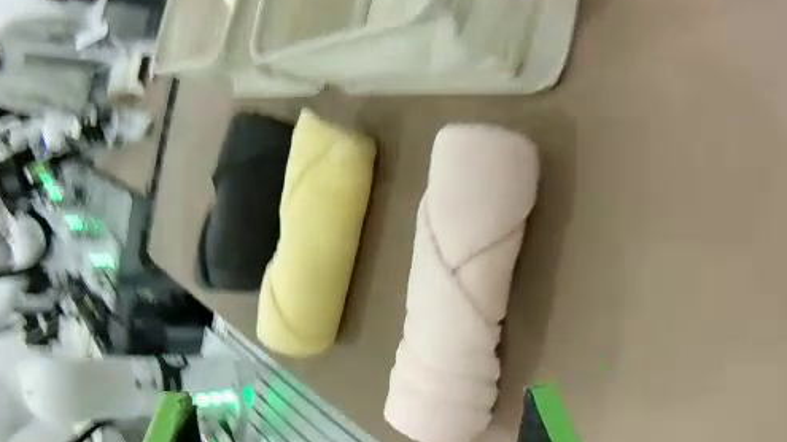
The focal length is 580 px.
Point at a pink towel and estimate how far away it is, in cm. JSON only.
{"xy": [463, 277], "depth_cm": 36.2}
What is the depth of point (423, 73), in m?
0.419
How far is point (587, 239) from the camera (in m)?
0.356
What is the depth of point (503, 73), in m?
0.384
